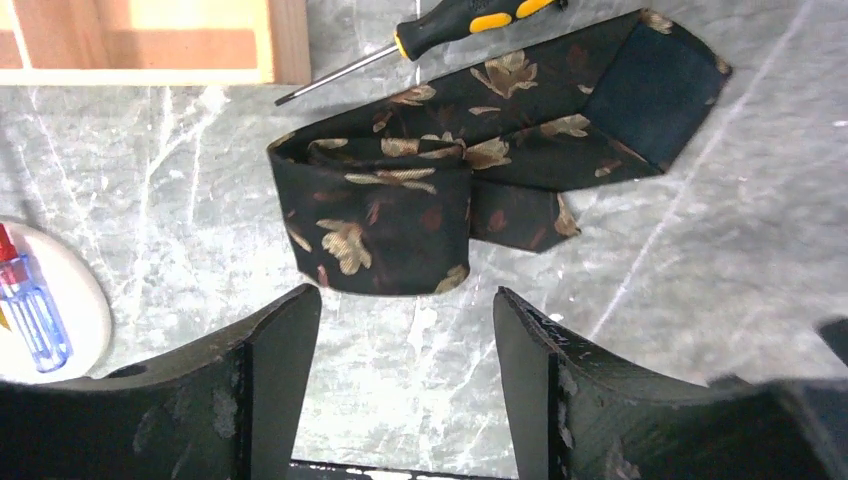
Q: how much do we shift the wrist sideways to center the fingers on the screwdriver
In m, please. Answer in a sentence.
A: Relative to the jaws, the side-to-side position of the screwdriver is 0.021 metres right.
Q: How far do the arm's fingertips sit from the pale wooden compartment tray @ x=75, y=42 (m)? Answer in a sentence.
A: The gap between the jaw tips and the pale wooden compartment tray is about 0.212 metres.
Q: Along the approach direction, how far must the gripper still advance to reach the screwdriver (m)? Answer in a sentence.
A: Only counting the approach direction, the screwdriver is forward of the fingertip plane by 0.122 metres.
